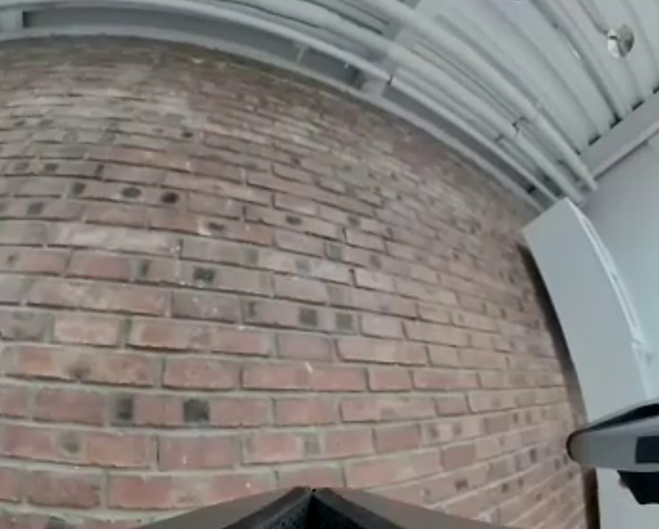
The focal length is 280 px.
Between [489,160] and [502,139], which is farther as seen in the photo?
[489,160]

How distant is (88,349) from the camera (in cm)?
31.8

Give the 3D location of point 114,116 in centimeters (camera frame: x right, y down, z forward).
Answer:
(-51.0, -40.2, 60.8)

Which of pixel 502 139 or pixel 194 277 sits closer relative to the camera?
pixel 194 277

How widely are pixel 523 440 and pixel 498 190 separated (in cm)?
143.5

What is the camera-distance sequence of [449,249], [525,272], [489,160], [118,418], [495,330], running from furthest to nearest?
[489,160]
[525,272]
[449,249]
[495,330]
[118,418]

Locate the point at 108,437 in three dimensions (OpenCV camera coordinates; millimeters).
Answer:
(-294, 210, 267)

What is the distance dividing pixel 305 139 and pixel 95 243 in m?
0.655

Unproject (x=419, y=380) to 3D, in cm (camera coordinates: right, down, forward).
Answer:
(19.7, 23.7, 56.5)

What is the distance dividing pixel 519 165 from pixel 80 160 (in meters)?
2.092

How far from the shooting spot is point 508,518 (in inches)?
18.31

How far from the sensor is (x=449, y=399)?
57.7 cm

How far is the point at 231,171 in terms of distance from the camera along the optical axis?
0.656 meters

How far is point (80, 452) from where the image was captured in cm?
23.7

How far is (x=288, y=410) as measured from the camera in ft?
1.332

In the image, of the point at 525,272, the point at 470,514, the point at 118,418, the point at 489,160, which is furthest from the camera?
the point at 489,160

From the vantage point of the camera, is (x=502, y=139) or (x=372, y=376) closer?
(x=372, y=376)

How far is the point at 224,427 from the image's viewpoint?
34.8 centimetres

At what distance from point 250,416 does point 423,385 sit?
1.231 ft

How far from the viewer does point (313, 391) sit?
44.5 cm

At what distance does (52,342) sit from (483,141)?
1925mm

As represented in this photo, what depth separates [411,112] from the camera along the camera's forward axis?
146.9 cm

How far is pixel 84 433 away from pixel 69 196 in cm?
43.6
